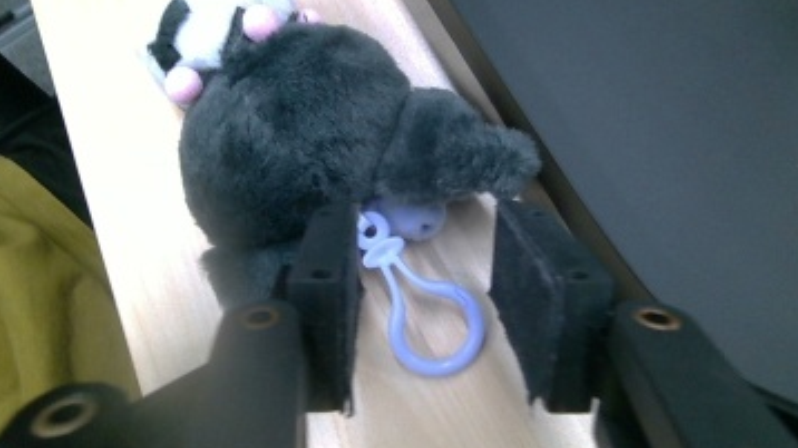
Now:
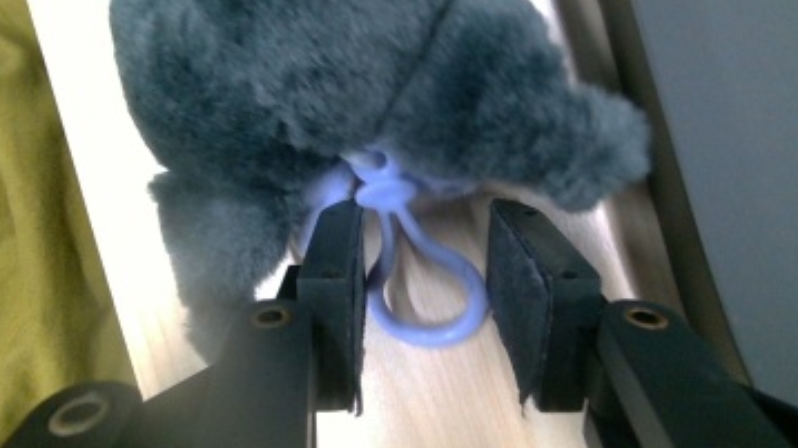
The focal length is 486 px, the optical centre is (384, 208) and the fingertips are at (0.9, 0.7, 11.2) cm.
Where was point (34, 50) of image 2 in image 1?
[43, 228]
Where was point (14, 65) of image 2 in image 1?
[29, 238]
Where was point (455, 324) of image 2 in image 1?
[459, 352]
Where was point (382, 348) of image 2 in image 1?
[395, 380]
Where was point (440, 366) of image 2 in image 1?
[448, 392]
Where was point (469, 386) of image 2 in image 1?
[474, 406]
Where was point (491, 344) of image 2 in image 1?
[492, 367]
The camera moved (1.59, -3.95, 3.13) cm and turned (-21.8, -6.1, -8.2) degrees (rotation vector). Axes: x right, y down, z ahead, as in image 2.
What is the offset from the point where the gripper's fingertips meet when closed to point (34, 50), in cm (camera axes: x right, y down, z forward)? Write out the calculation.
In image 1: (43, 228)
Lens distortion: small
Without the rotation = (43, 228) rotated by (21.8, 6.1, 8.2) degrees = (107, -5)
Parallax in x = 107 - 34 = 73 px
Pixels from centre = 107 - 384 = -277 px
Depth = (focal length · move right - pixels from centre · move ahead) / parallax = (486 · 1.59 - (-277) · 3.13) / 73 = (772.74 - (-867.01)) / 73 = 1639.75 / 73 = 22.5 cm
Right of the camera ≈ -16.4 cm
Down from the camera ≈ -7.4 cm
From the fingertips = (right, down, depth) - fingertips = (-16.4, -7.4, 22.5) - (0.9, 0.7, 11.2) = (-17.3, -8.1, 11.3) cm
Is that point where the fingertips would close? no
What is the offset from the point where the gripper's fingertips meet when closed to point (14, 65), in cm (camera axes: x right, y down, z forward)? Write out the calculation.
In image 1: (29, 238)
Lens distortion: small
Without the rotation = (29, 238) rotated by (21.8, 6.1, 8.2) degrees = (95, 4)
Parallax in x = 95 - 14 = 81 px
Pixels from centre = 95 - 384 = -289 px
Depth = (focal length · move right - pixels from centre · move ahead) / parallax = (486 · 1.59 - (-289) · 3.13) / 81 = (772.74 - (-904.57)) / 81 = 1677.31 / 81 = 20.7 cm
Right of the camera ≈ -16.0 cm
Down from the camera ≈ -6.2 cm
From the fingertips = (right, down, depth) - fingertips = (-16.0, -6.2, 20.7) - (0.9, 0.7, 11.2) = (-16.9, -6.9, 9.5) cm
Is that point where the fingertips would close? no
